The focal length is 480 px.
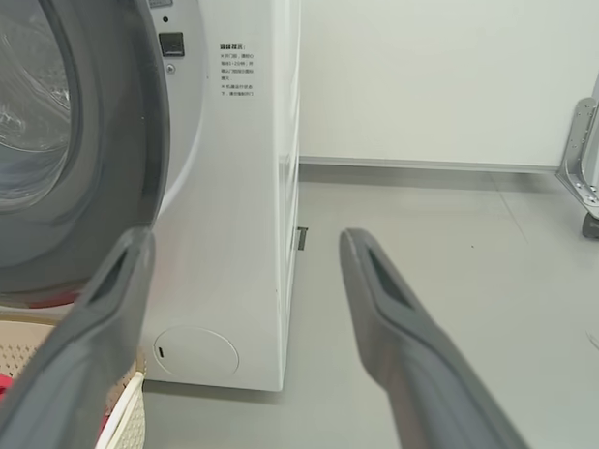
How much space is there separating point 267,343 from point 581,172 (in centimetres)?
86.4

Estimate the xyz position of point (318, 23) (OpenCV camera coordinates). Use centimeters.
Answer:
(3.7, -40.3, 96.9)

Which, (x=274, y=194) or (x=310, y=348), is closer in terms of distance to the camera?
(x=274, y=194)

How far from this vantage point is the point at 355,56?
99.8cm

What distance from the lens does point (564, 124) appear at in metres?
1.046

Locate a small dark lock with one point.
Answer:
[170,45]

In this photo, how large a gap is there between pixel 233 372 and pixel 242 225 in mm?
225

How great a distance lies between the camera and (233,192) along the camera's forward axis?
46.4 centimetres

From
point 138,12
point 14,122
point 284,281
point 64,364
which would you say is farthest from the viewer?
point 284,281

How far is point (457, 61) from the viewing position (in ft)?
3.254

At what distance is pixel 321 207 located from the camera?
1097mm

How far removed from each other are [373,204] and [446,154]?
190 mm

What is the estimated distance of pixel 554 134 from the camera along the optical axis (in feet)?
3.472

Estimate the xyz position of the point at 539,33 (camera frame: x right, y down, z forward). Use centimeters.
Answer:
(44.7, -35.9, 95.7)

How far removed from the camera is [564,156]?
42.77 inches

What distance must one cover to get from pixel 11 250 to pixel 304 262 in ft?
1.823

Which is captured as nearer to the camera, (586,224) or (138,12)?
(138,12)

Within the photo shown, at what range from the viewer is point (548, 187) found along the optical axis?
3.930 feet
